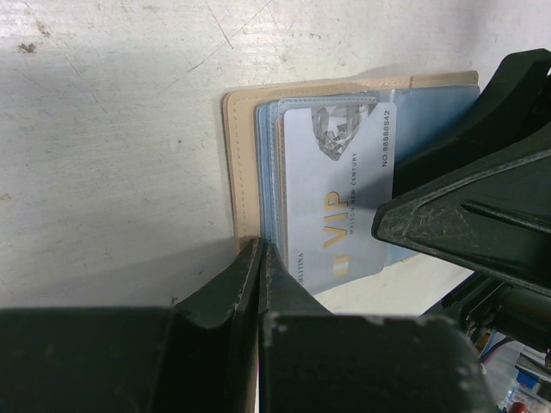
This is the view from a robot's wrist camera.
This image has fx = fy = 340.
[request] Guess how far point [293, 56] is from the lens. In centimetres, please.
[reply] 13.9 centimetres
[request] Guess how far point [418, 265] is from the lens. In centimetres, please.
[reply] 26.8 centimetres
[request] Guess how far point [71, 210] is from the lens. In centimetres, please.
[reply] 10.4 centimetres
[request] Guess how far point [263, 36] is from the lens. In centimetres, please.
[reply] 12.8 centimetres
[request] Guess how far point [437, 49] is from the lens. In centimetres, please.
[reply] 20.2 centimetres
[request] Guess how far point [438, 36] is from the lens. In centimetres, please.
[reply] 19.9 centimetres
